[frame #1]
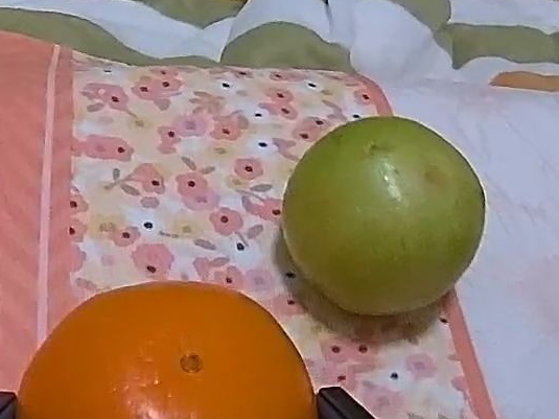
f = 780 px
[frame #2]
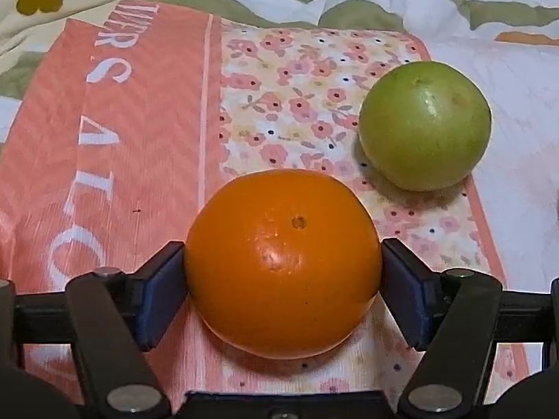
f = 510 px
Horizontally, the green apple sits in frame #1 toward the right.
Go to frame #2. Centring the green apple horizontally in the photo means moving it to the left.
